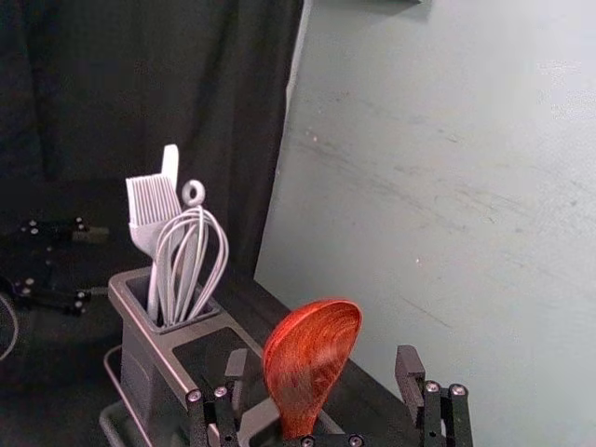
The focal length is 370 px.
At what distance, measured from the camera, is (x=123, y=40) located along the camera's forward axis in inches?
26.22

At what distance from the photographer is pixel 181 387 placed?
209 millimetres

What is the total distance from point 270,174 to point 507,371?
2.100ft

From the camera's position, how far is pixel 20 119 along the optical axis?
0.630 metres

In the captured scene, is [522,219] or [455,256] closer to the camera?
[522,219]

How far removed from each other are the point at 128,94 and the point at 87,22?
0.437 ft

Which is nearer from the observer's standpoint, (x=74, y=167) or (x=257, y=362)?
(x=257, y=362)

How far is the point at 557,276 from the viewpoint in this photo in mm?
574

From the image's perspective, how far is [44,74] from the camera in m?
0.626

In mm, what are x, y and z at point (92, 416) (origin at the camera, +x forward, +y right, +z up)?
(340, -192, -180)

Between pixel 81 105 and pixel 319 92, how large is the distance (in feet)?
1.569

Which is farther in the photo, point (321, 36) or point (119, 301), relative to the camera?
point (321, 36)

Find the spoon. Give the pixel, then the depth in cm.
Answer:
[309,358], 20.1 cm

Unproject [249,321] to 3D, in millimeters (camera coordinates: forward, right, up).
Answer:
(523, -69, -139)

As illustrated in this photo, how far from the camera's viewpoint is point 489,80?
1.926 feet

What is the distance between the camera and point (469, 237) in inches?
25.67

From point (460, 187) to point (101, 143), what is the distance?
0.700 m

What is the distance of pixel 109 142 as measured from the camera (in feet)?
2.452
